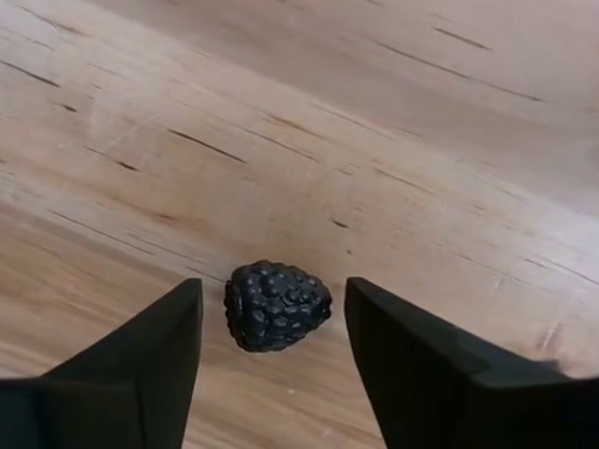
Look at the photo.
The span of the small dark blackberry from edge to edge is 26 millimeters.
The range from the camera to the small dark blackberry is 98 millimeters.
